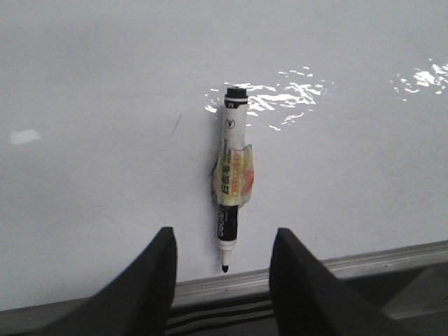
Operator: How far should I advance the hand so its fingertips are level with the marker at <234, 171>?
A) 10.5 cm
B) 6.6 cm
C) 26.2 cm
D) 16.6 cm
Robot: A
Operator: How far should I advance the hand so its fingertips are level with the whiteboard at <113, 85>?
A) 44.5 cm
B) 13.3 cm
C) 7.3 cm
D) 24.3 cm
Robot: B
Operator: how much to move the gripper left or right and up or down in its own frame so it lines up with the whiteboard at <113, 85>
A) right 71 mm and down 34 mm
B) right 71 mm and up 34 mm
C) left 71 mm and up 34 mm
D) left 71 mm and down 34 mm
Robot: C
